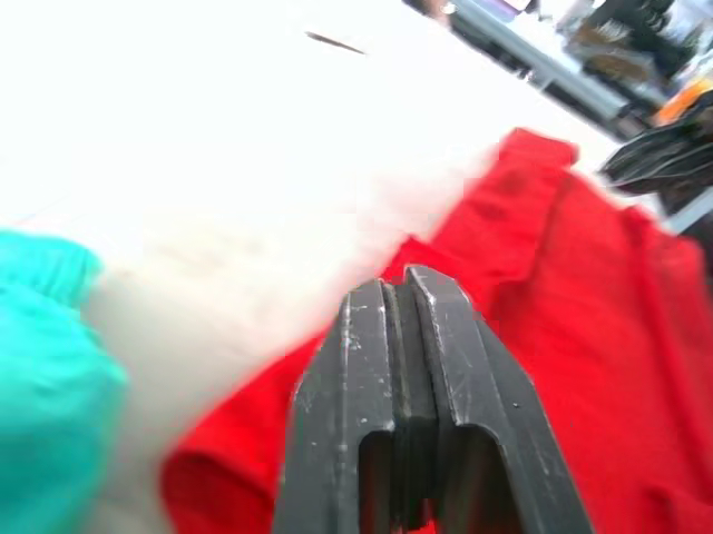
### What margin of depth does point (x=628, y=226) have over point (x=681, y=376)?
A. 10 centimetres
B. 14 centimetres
B

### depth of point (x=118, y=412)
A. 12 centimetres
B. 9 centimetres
A

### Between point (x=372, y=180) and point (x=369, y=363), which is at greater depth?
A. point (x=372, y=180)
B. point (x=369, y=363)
A

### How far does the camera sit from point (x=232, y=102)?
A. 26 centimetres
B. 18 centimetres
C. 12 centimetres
A

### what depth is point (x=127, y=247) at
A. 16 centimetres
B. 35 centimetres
A

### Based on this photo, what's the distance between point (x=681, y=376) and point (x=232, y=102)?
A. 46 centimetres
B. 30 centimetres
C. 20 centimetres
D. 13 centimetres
B

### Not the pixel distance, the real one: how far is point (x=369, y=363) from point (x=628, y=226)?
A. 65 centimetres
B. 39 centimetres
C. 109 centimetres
B

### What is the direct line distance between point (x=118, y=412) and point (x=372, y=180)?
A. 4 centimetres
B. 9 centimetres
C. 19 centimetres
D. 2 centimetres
C

